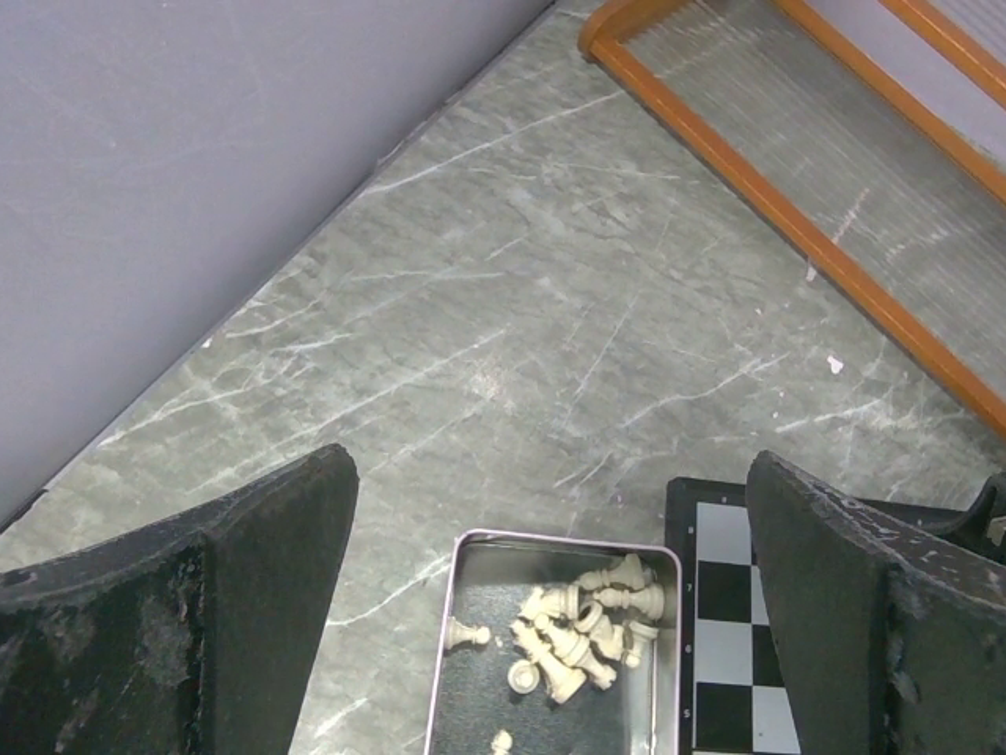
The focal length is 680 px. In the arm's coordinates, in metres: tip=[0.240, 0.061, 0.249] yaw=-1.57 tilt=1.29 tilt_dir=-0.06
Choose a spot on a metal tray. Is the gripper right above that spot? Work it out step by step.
Metal tray: at (462, 697)
Spot straight below the gripper: (478, 582)
Error right in the picture: about -0.004 m
Error up in the picture: about -0.057 m
Picture right, in the arm's axes = (cos(yaw), sin(yaw)) = (cos(-1.57), sin(-1.57)) = (0.001, -1.000)
Picture up, in the arm's axes = (-sin(yaw), cos(yaw)) = (1.000, 0.001)
Move = error right * picture right + error up * picture up = -0.004 * (0.001, -1.000) + (-0.057) * (1.000, 0.001) = (-0.057, 0.004) m
Goal = tip + move = (0.240, 0.061) + (-0.057, 0.004) = (0.183, 0.065) m
Length of the move = sqrt((-0.057)^2 + 0.004^2) = 0.057 m
Lined up (within 0.02 m)? 0.057 >= 0.02, so no
